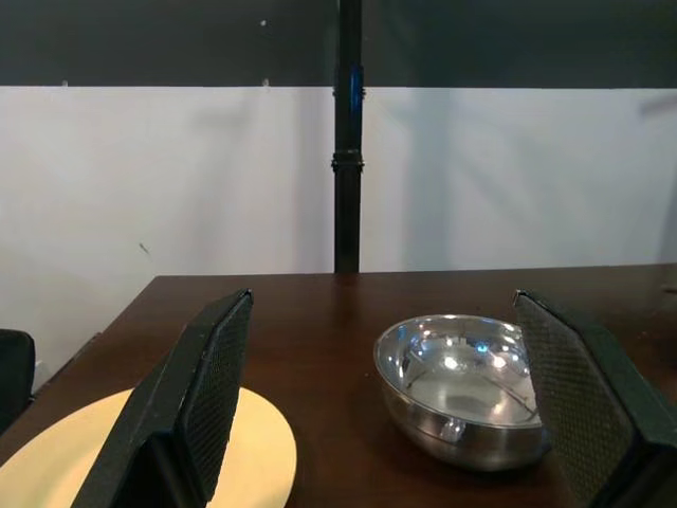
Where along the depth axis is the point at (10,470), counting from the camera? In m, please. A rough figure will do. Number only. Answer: 0.30
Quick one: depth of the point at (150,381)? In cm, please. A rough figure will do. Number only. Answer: 7
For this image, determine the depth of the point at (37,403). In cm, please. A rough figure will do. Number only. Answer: 40
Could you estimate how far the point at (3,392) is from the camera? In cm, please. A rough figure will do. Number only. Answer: 79
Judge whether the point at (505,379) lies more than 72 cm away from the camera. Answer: no
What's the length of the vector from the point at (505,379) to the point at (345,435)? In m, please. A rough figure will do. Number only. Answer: 0.15
